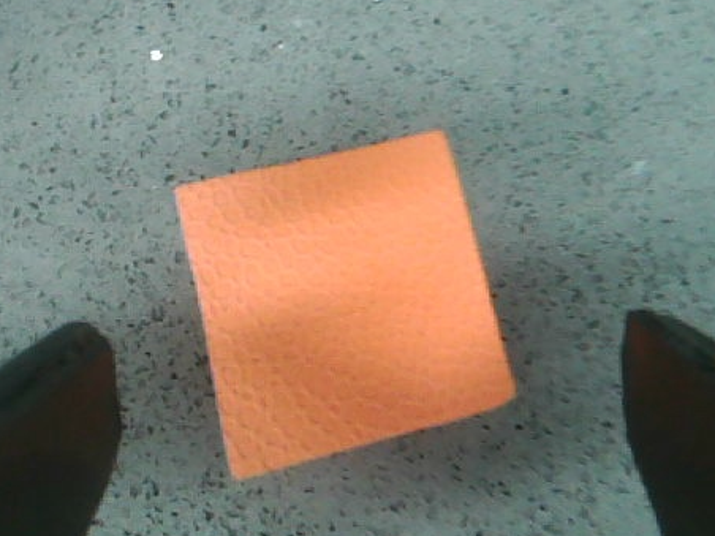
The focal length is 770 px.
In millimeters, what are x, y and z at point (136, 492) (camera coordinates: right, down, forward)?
(-56, 57, 206)

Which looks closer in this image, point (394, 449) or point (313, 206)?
point (313, 206)

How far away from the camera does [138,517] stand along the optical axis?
0.204 meters

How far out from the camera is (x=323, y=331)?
0.156 m

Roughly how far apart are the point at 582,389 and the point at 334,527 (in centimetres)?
7.6

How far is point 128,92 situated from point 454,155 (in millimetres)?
98

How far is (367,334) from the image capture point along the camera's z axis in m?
0.156

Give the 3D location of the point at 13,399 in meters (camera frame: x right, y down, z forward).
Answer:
(-0.037, 0.014, 0.086)

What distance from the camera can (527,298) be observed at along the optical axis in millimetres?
222

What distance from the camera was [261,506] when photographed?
8.14 inches

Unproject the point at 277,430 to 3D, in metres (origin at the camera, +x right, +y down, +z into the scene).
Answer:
(-0.015, 0.031, 0.151)

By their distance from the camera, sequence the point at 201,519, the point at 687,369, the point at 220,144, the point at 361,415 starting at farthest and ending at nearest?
the point at 220,144
the point at 201,519
the point at 361,415
the point at 687,369

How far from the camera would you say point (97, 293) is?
215mm

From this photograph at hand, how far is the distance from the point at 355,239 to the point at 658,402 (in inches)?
2.89

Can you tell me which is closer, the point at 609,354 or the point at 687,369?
the point at 687,369

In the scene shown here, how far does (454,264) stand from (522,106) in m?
0.093

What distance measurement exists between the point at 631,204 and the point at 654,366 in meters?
0.137

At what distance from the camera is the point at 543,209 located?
227 mm

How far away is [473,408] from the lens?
6.09 inches

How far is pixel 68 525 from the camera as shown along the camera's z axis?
98 mm

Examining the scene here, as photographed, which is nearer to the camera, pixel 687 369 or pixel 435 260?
pixel 687 369

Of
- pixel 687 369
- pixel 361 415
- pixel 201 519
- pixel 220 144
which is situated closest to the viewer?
pixel 687 369
